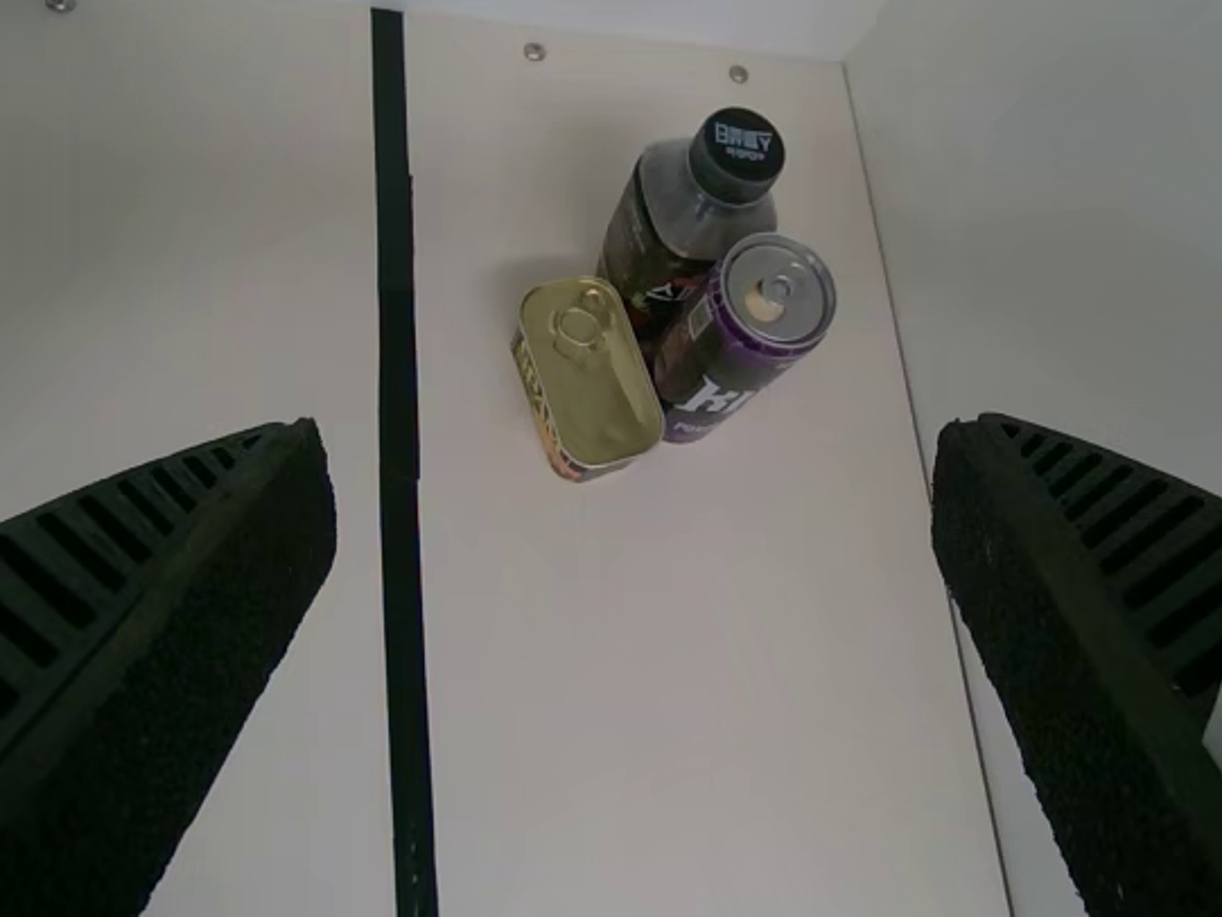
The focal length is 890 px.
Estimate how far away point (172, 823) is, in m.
0.078
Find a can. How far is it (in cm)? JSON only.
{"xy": [764, 308], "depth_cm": 38.2}
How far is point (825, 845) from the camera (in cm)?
46.1
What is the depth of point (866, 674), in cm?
50.0
